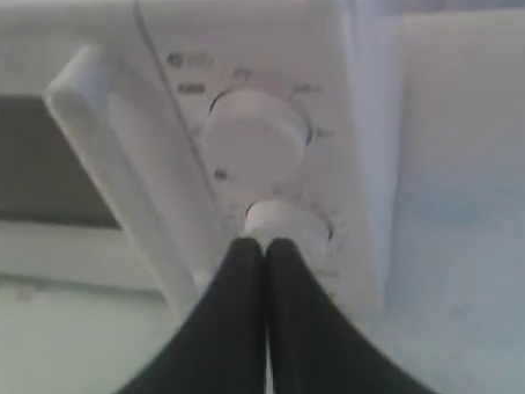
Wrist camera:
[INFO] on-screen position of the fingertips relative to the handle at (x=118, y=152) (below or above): below
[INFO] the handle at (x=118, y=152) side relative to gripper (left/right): left
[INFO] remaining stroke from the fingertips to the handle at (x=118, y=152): 13.1 cm
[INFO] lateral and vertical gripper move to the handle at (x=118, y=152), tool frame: left: 5.9 cm / down: 2.2 cm
